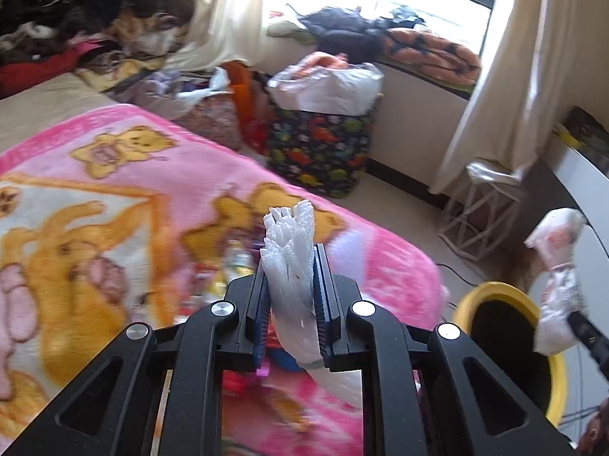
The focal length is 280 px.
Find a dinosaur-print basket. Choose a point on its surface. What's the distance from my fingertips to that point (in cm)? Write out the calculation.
Where the fingertips would meet: at (288, 263), depth ≈ 13.1 cm
Dinosaur-print basket: at (318, 151), depth ≈ 121.7 cm
Ahead = object depth - fingertip depth = 121.7 - 13.1 = 108.6 cm
Right of the fingertips ≈ 12.7 cm
Down from the fingertips ≈ -20.9 cm
Distance = sqrt(ahead^2 + right^2 + down^2) = sqrt(108.6^2 + 12.7^2 + (-20.9)^2) = 111.3 cm
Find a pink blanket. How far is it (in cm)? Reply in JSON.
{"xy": [85, 232], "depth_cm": 30.0}
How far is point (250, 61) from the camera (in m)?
1.56
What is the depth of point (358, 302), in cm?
7.7
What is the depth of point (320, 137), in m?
1.17
